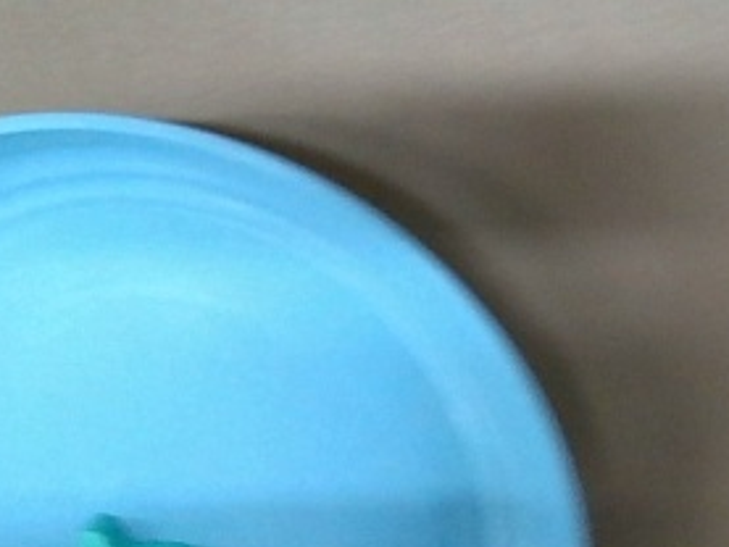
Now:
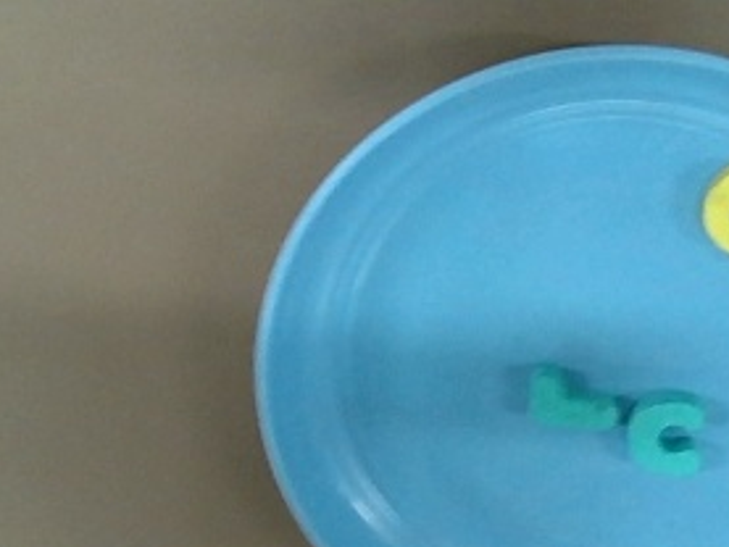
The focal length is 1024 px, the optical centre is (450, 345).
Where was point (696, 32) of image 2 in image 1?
[152, 103]
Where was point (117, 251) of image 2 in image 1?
out of view
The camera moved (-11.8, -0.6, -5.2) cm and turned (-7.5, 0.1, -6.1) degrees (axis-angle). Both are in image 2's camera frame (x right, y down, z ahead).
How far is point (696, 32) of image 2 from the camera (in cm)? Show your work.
In image 1: (152, 103)
Lens distortion: small
Without the rotation = (152, 103) rotated by (7.5, -0.1, 6.1) degrees = (173, -76)
Parallax in x = 173 − 696 = -523 px
Pixels from centre = 173 − 450 = -277 px
Depth = (focal length × move right − pixels from centre × move ahead) / parallax = (1024 × (-11.8) − (-277) × (-5.2)) / (-523) = (-12083.2 − 1440.4) / (-523) = -13523.6 / (-523) = 25.9 cm
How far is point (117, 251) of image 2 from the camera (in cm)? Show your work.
In image 1: out of view, so can't triangulate
Depth by eye ≈ 30.2 cm
